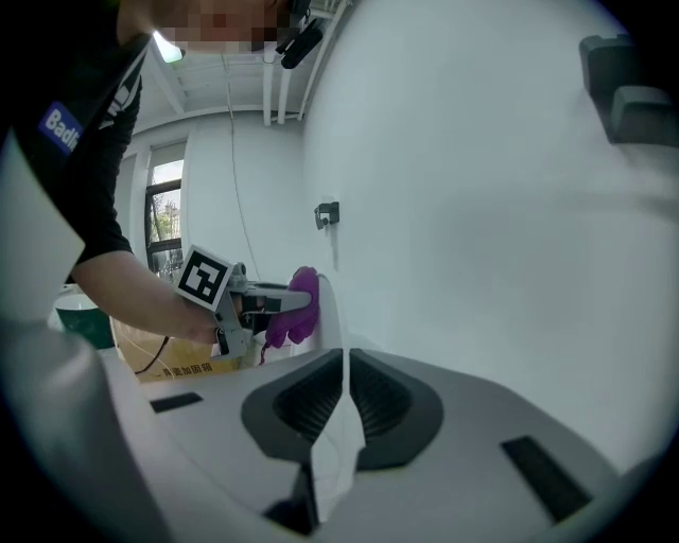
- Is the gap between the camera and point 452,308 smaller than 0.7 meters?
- yep
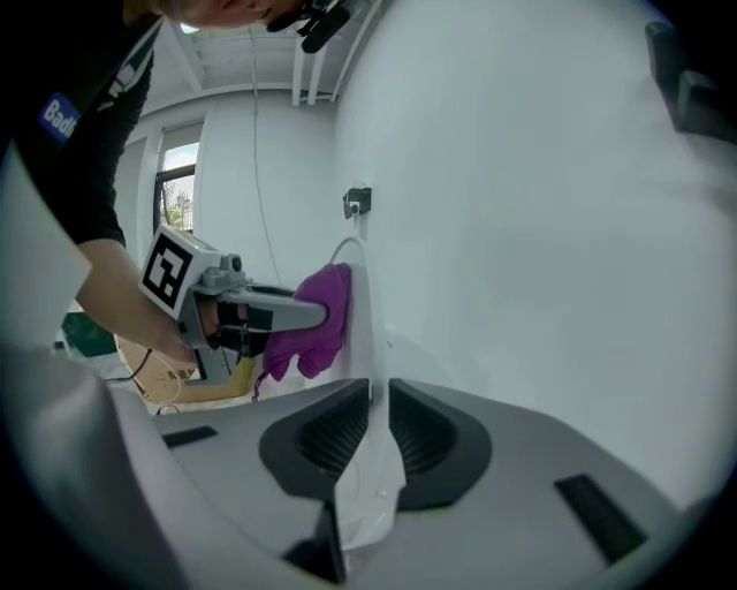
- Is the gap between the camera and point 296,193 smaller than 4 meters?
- yep
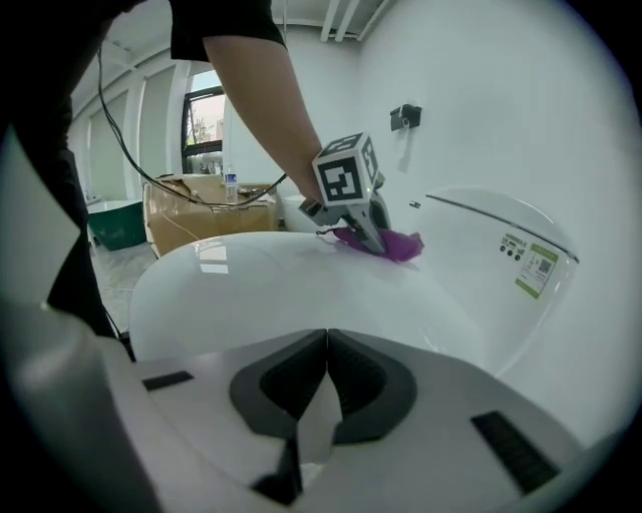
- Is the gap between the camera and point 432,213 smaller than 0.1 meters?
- nope
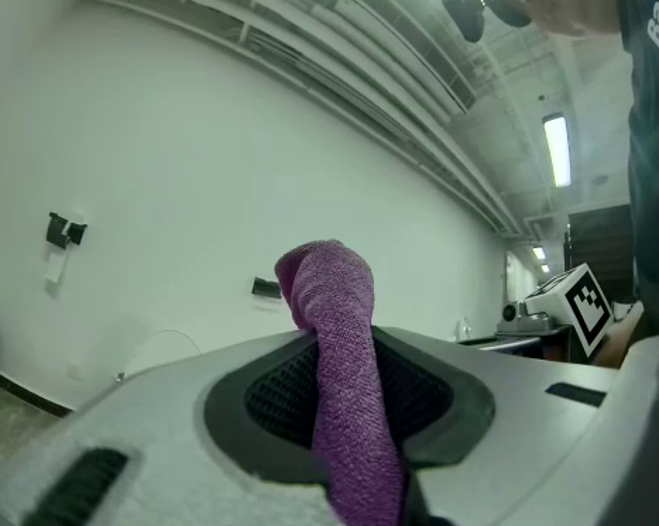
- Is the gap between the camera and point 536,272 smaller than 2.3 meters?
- nope
